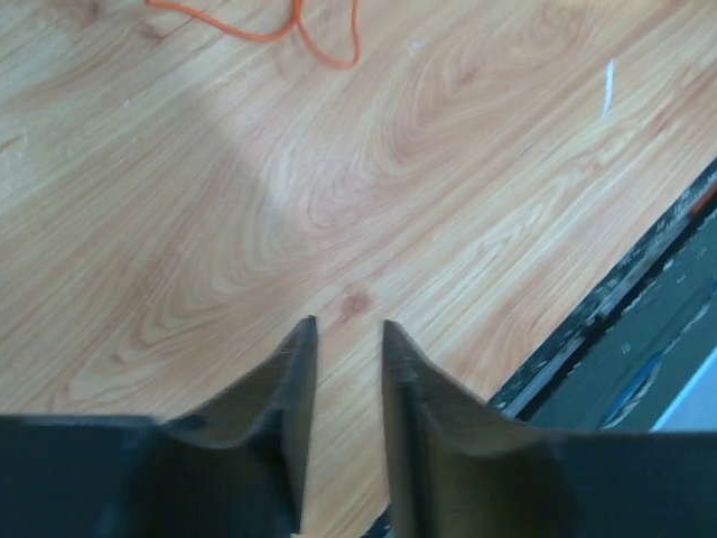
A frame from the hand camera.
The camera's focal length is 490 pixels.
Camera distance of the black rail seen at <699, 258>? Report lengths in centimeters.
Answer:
38.4 centimeters.
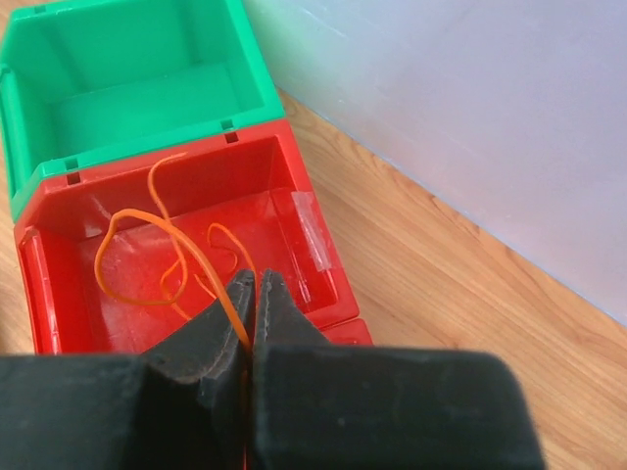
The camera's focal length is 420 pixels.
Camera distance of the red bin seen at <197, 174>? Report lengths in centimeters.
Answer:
24.8 centimeters.
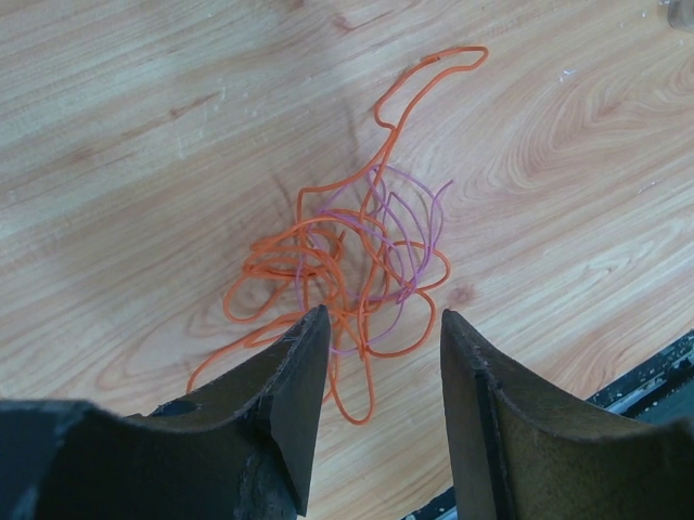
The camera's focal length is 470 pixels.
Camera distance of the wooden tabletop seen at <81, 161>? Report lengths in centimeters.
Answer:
18.4 centimeters.
